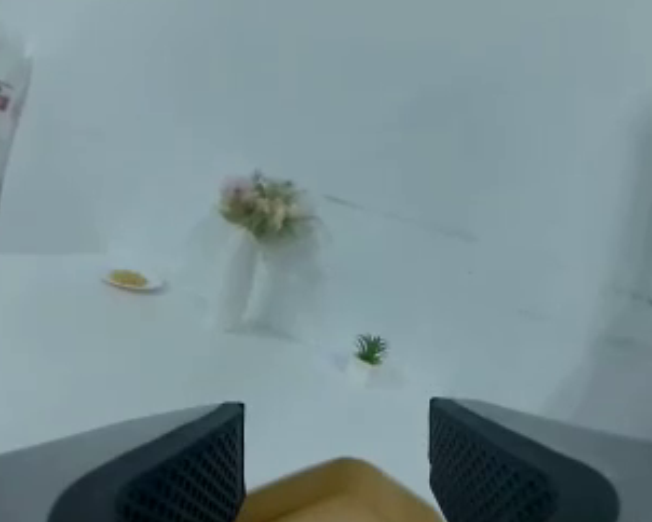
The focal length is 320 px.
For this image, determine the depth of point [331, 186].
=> 66.2 centimeters
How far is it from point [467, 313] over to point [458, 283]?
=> 6.3 centimeters
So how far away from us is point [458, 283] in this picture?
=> 61.2 centimeters
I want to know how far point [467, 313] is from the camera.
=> 61.0 centimeters
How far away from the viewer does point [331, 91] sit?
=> 65.6 centimeters
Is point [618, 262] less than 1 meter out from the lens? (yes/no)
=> Yes
